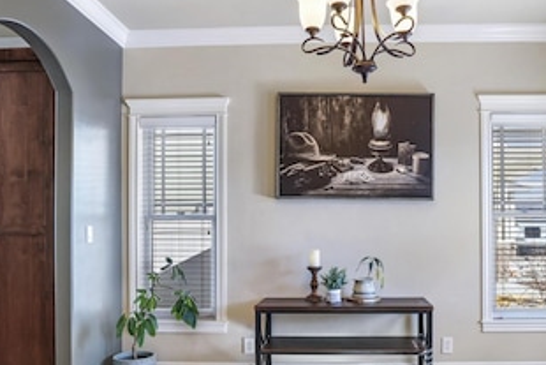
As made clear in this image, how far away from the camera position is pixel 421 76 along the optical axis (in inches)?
156

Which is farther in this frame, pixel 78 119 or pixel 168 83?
pixel 168 83

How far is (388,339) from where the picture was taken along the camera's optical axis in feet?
11.8

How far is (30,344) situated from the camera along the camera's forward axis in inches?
141

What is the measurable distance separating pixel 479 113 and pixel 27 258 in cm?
338

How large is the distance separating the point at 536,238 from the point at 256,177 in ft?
7.29

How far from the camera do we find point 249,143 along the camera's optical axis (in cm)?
407

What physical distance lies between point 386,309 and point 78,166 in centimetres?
224

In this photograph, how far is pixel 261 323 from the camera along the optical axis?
3538 mm

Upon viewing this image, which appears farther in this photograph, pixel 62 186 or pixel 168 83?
pixel 168 83

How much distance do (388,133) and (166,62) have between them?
1.81 metres

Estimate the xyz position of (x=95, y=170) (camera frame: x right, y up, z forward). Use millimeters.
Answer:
(-1205, 62, 3810)

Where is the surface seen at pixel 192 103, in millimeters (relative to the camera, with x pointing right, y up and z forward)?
(-584, 583, 4144)

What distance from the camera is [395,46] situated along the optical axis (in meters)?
4.01

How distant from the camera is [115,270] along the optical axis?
13.2ft

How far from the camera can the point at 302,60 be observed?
4076mm

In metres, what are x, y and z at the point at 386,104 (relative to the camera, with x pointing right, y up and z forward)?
(0.87, 0.57, 3.89)

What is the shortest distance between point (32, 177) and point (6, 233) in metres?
0.42

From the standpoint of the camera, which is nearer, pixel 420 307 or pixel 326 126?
pixel 420 307

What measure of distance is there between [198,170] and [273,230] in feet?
2.48

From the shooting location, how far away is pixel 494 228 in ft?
12.3
